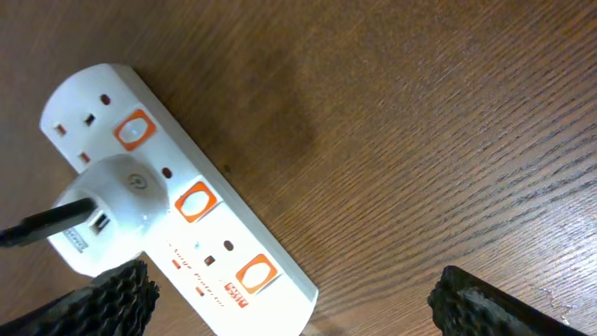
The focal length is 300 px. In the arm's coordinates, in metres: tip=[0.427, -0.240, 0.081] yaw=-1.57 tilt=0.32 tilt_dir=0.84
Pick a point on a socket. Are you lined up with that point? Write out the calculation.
Socket: at (200, 210)
Spot straight below the gripper: (333, 192)
Error right in the picture ≈ -0.076 m
Error up in the picture ≈ -0.011 m
Picture right, in the arm's axes = (cos(yaw), sin(yaw)) = (cos(-1.57), sin(-1.57)) = (0.001, -1.000)
Picture up, in the arm's axes = (-sin(yaw), cos(yaw)) = (1.000, 0.001)
Move = error right * picture right + error up * picture up = -0.076 * (0.001, -1.000) + (-0.011) * (1.000, 0.001) = (-0.011, 0.076) m
New position = tip + move = (0.427, -0.240) + (-0.011, 0.076) = (0.416, -0.164) m
Distance to move = sqrt((-0.011)^2 + 0.076^2) = 0.077 m
Lined up (within 0.02 m)? 0.077 >= 0.02, so no
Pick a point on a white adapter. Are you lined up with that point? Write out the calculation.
White adapter: at (108, 210)
Spot straight below the gripper: (333, 192)
Error right in the picture ≈ -0.107 m
Error up in the picture ≈ -0.001 m
Picture right, in the arm's axes = (cos(yaw), sin(yaw)) = (cos(-1.57), sin(-1.57)) = (0.001, -1.000)
Picture up, in the arm's axes = (-sin(yaw), cos(yaw)) = (1.000, 0.001)
Move = error right * picture right + error up * picture up = -0.107 * (0.001, -1.000) + (-0.001) * (1.000, 0.001) = (-0.001, 0.107) m
New position = tip + move = (0.427, -0.240) + (-0.001, 0.107) = (0.426, -0.133) m
Distance to move = sqrt((-0.001)^2 + 0.107^2) = 0.107 m
Lined up (within 0.02 m)? 0.107 >= 0.02, so no
